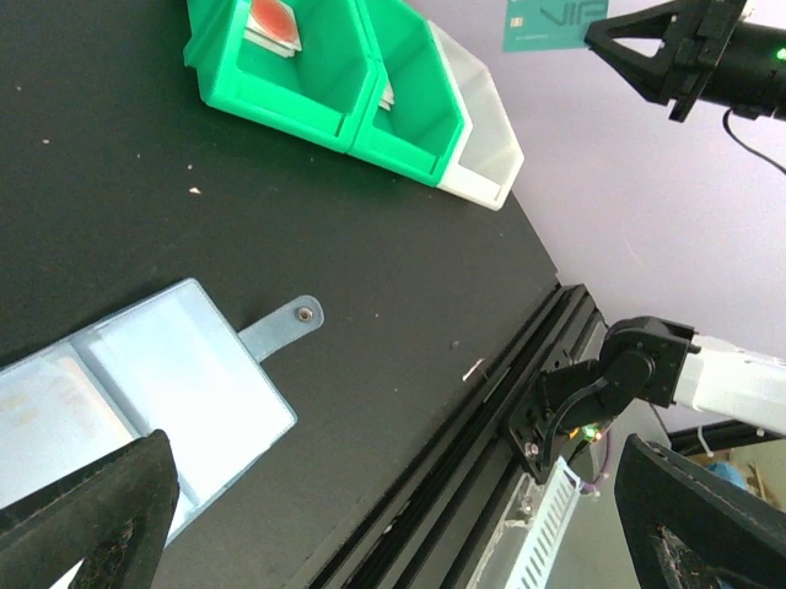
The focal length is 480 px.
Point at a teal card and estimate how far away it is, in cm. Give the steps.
Position in the image: (538, 25)
Edge pixels: (505, 26), (587, 26)
Size in the image = 587 - 505 = 82 px
Physical size ~ 7.0 cm
Depth = focal length * physical size / size in the image = 480 * 7.0 / 82 = 41.0 cm
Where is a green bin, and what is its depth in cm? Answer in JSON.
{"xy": [332, 74], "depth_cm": 39.6}
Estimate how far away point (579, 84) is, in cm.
67.3
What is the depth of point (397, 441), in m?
0.34
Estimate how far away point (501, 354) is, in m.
0.50
